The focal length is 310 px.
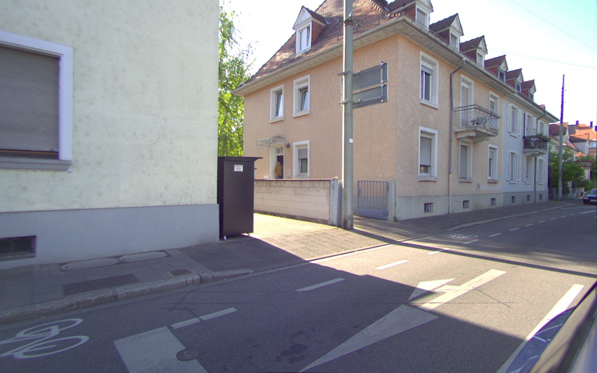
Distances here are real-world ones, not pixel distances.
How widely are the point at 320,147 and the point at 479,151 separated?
9470mm

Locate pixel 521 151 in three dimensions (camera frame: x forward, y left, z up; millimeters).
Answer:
(22385, -16454, 2212)

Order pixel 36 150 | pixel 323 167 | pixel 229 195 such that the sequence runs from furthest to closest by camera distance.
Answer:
pixel 323 167, pixel 229 195, pixel 36 150

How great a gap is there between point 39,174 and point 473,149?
18.4 meters

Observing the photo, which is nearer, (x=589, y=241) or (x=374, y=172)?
(x=589, y=241)

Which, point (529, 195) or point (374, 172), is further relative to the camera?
point (529, 195)

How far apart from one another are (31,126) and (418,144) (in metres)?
12.5

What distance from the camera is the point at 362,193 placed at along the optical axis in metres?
13.3

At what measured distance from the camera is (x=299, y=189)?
1136 centimetres

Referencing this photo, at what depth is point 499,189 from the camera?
19721 millimetres

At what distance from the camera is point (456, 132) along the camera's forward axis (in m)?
15.5

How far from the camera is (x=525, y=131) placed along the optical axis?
2326 centimetres

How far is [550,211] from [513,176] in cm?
504

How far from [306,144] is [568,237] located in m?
11.0

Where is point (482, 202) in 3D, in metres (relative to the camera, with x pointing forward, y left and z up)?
(17.72, -10.77, -1.07)

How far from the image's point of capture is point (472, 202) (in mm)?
16795

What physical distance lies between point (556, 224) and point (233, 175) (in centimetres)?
1272

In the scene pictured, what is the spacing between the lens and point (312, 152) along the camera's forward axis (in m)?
15.8

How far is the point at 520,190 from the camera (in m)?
22.4

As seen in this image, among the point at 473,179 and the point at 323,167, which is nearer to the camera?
the point at 323,167

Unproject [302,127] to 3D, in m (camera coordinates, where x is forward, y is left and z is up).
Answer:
(16.37, -0.43, 2.80)

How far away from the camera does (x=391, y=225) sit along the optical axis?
10.7m

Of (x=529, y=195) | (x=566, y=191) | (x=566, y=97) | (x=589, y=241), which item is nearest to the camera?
(x=589, y=241)
